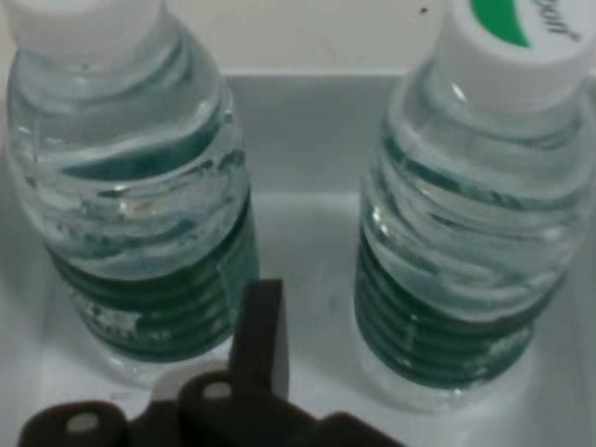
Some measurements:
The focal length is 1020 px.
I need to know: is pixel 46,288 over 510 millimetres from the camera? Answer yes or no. No.
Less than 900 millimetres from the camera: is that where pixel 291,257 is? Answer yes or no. Yes.
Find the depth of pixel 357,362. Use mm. 361 millimetres.
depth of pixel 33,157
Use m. 0.244 metres.
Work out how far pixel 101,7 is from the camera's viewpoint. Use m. 0.204 metres.
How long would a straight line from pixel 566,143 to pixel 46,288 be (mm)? 206 millimetres.
